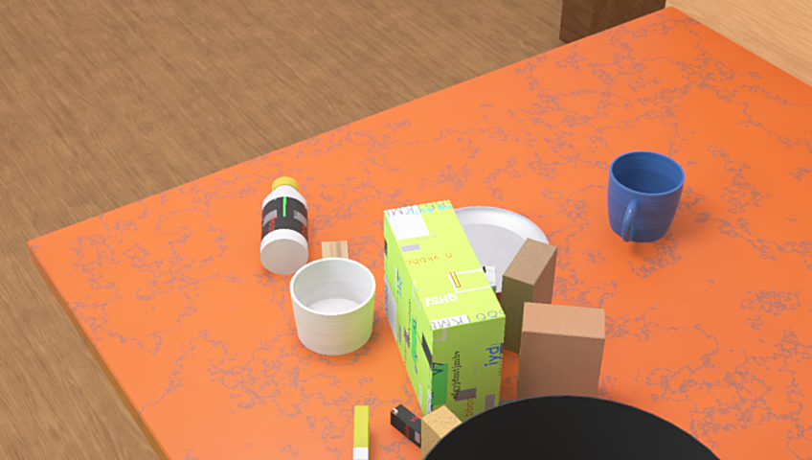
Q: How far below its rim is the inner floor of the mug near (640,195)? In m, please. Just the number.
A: 0.07
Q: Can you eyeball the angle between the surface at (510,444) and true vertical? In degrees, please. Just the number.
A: 11
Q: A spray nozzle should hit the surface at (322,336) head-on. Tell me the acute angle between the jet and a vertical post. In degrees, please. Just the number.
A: 86
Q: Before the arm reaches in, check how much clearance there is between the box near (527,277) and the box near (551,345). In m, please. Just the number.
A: 0.03
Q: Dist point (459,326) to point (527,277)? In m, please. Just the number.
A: 0.12
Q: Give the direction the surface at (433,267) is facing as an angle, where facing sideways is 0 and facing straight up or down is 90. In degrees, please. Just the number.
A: 90
